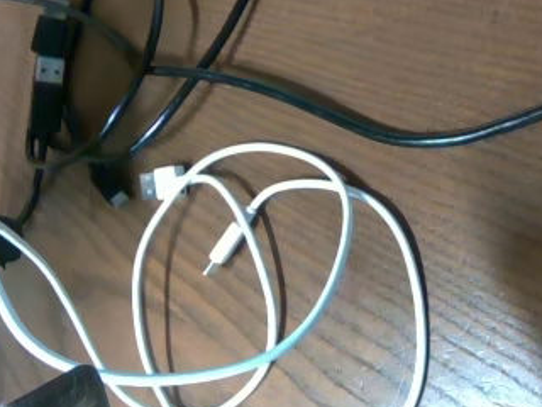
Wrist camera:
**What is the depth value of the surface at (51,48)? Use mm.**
315

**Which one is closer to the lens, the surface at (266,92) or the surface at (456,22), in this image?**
surface at (456,22)

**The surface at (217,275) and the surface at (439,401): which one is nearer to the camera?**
surface at (439,401)

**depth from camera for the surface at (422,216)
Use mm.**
170

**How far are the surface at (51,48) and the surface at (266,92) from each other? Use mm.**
159

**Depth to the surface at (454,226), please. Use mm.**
162

